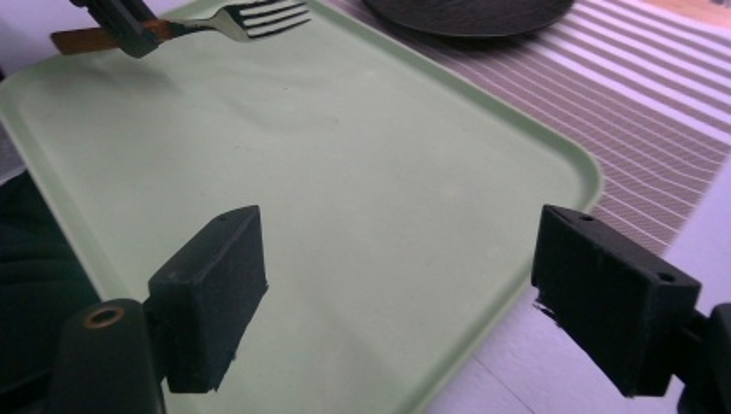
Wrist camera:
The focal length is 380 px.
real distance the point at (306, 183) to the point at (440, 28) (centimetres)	19.1
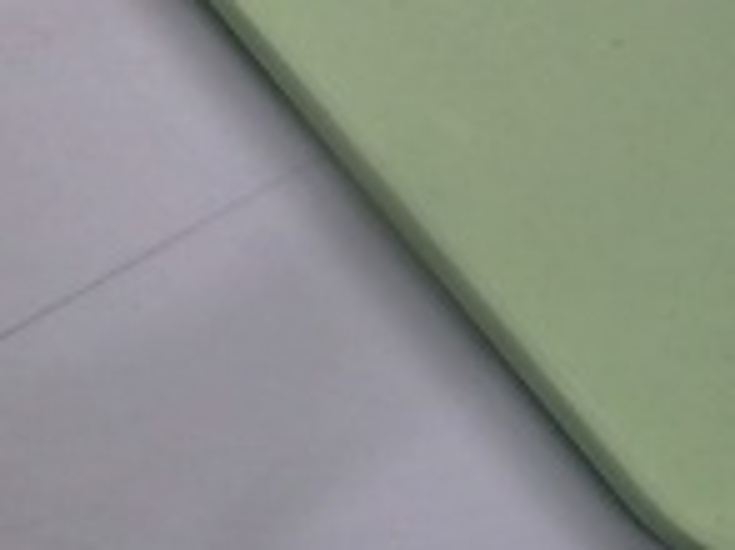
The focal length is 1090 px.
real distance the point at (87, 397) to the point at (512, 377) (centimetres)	7.8
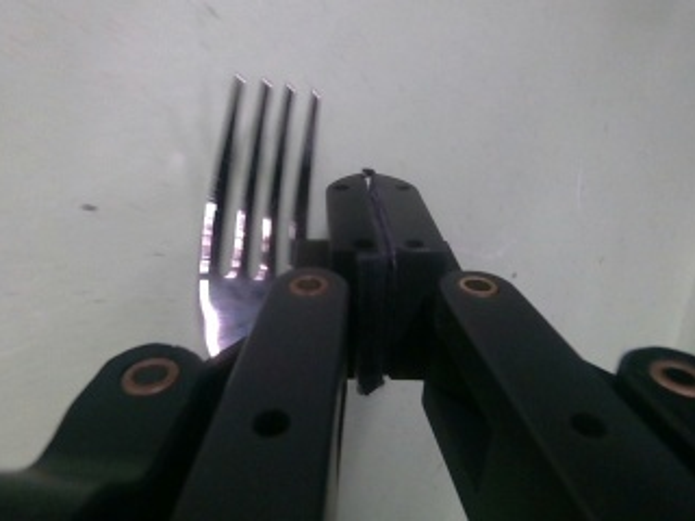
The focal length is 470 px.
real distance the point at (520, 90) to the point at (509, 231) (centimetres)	4.5
